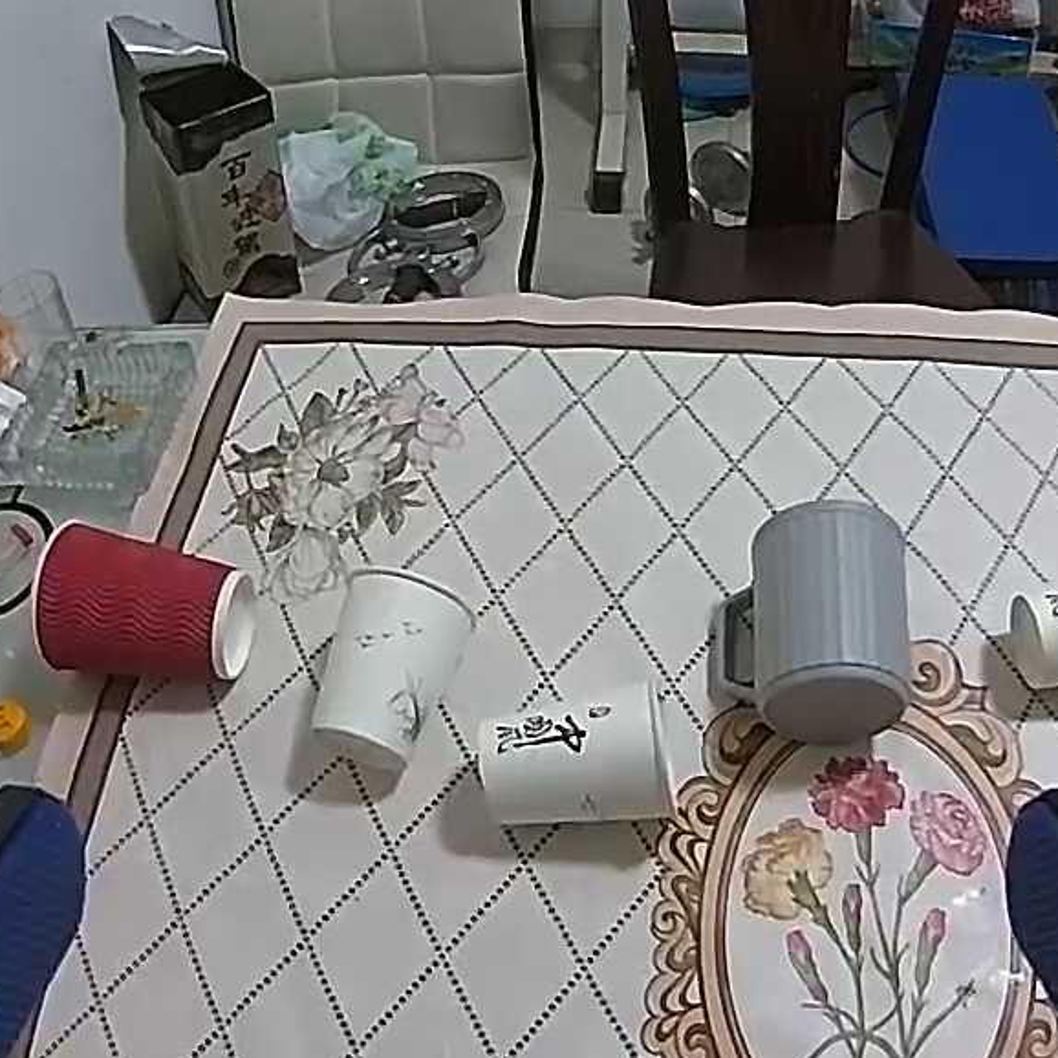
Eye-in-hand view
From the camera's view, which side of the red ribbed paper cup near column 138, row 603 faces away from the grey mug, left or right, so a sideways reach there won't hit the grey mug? Left.
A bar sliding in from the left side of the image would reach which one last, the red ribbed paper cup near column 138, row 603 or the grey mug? The grey mug.
